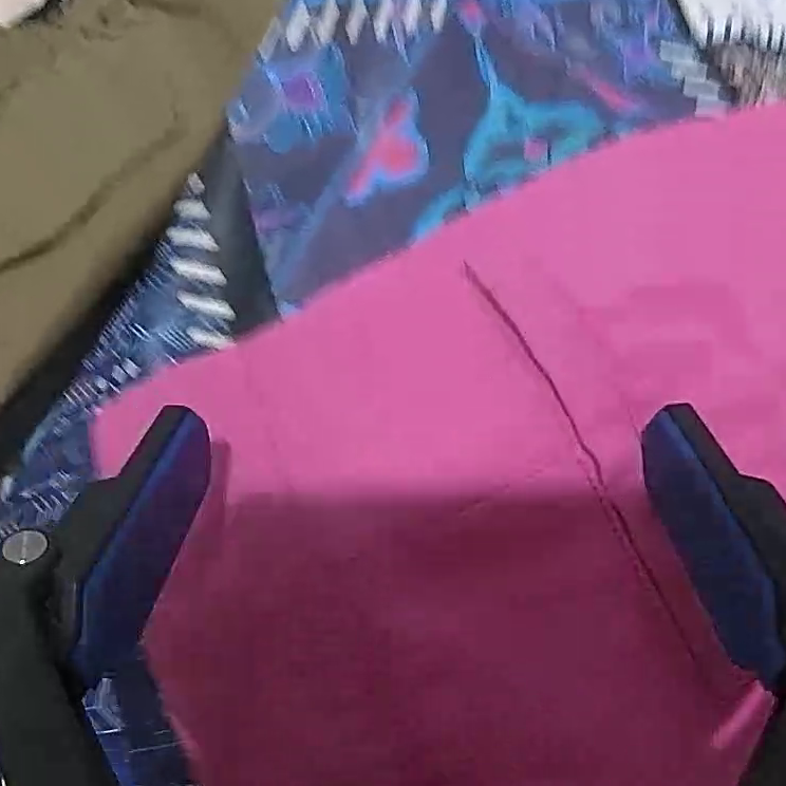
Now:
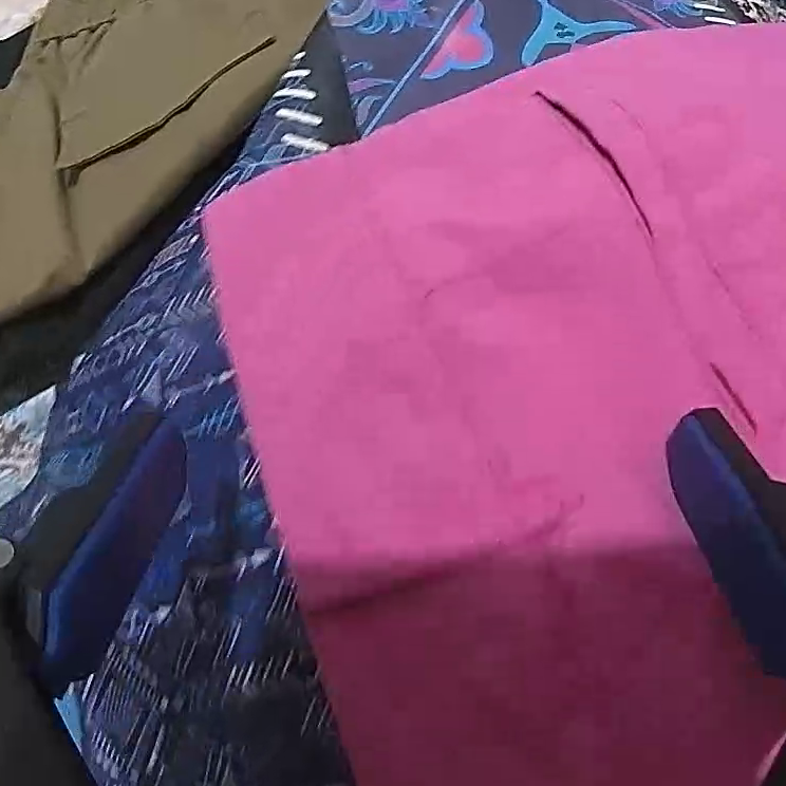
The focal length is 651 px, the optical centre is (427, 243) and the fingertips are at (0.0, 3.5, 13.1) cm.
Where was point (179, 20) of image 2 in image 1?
[80, 91]
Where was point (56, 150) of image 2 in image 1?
out of view
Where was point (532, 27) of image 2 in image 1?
[478, 120]
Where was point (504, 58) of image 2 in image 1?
[442, 167]
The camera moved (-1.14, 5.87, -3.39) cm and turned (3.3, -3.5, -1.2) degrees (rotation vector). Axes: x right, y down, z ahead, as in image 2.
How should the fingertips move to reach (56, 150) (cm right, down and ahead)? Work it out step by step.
In image 1: out of view, so can't triangulate
Depth by eye ≈ 28.4 cm
Right of the camera ≈ -18.5 cm
Down from the camera ≈ -4.6 cm
Offset = (right, down, depth) - fingertips = (-18.5, -4.6, 28.4) - (0.0, 3.5, 13.1) = (-18.5, -8.1, 15.3) cm
Between the fingers? no
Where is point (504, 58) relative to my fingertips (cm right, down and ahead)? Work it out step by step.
In image 1: (442, 167)
Lens distortion: small
Corrected for the turn = (442, 167) rotated by (-3.3, 3.5, 1.2) degrees = (483, 205)
Disparity in y = 205 - 58 = 147 px
Pixels from centre = 205 - 243 = -38 px
Depth = (focal length * move down - pixels from centre * move ahead) / disparity = (651 * 5.87 - (-38) * (-3.39)) / 147 = (3821.37 - 128.82) / 147 = 3692.55 / 147 = 25.1 cm
Right of the camera ≈ 3.1 cm
Down from the camera ≈ -7.4 cm
Offset = (right, down, depth) - fingertips = (3.1, -7.4, 25.1) - (0.0, 3.5, 13.1) = (3.1, -10.9, 12.0) cm
Between the fingers? no
